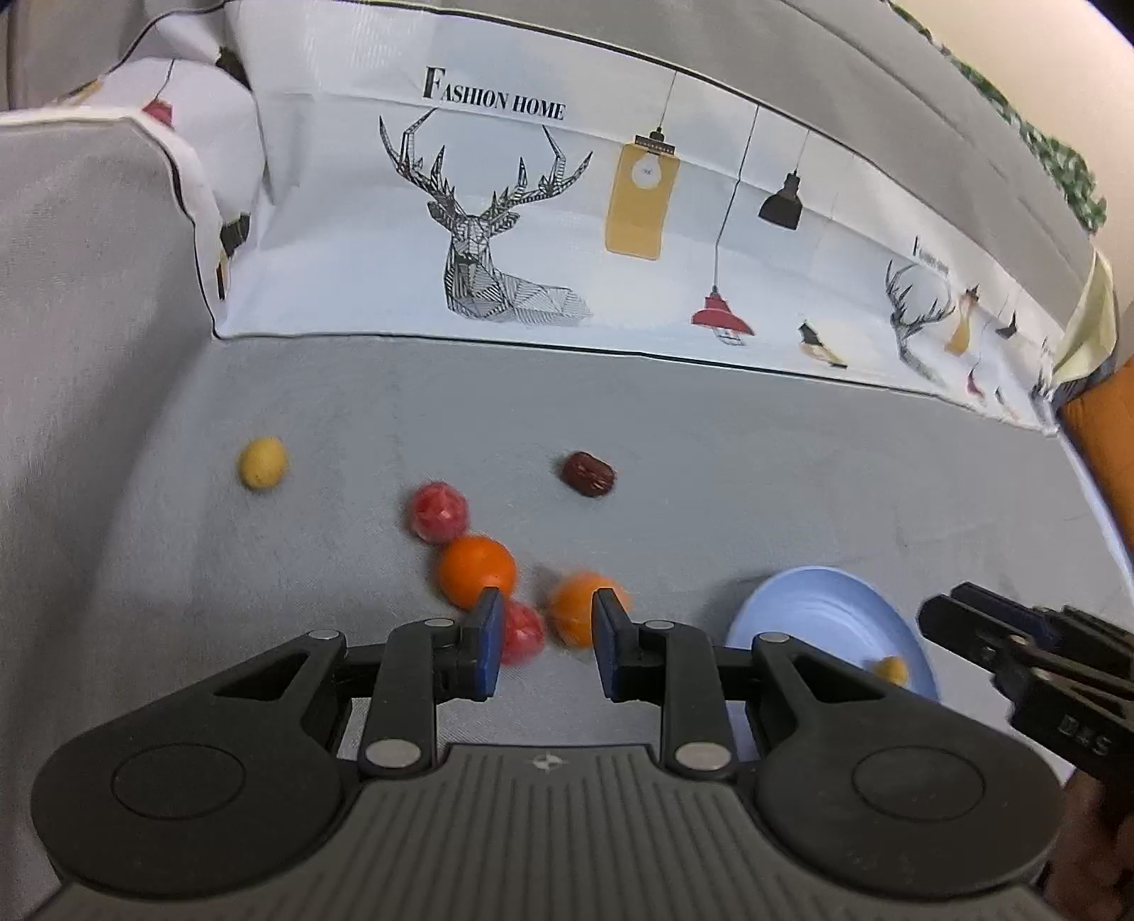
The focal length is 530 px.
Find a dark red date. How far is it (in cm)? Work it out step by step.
Position in the image: (587, 474)
Endpoints: (560, 458), (611, 490)
Apparent span = sqrt((611 - 560)^2 + (490 - 458)^2) = 60 px
True span: about 3.6 cm
Distance from the camera = focal length * true span / apparent span = 530 * 3.6 / 60 = 31.8 cm
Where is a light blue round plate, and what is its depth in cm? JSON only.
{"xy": [816, 601], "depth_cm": 30.9}
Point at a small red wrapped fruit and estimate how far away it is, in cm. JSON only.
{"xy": [524, 633], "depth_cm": 23.2}
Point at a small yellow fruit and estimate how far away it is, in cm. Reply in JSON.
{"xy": [263, 462], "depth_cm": 24.4}
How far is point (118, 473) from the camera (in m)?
0.185
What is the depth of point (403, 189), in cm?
37.6
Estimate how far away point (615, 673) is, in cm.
9.7
